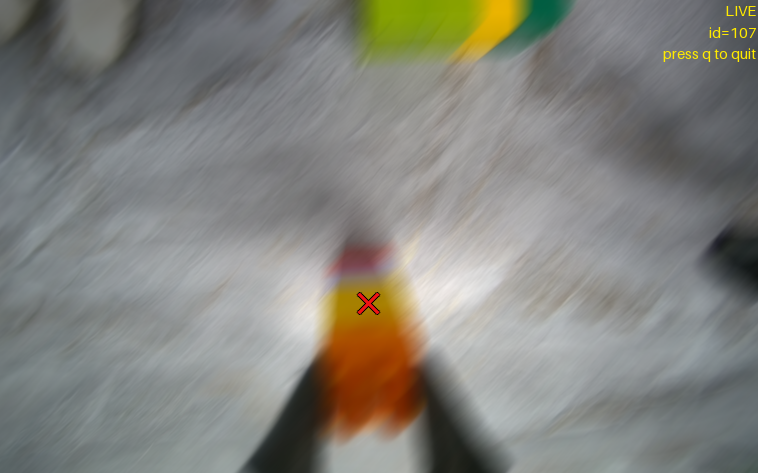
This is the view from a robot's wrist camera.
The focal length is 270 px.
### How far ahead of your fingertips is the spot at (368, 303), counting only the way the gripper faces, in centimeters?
1.9

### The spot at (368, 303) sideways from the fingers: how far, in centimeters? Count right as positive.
-0.2

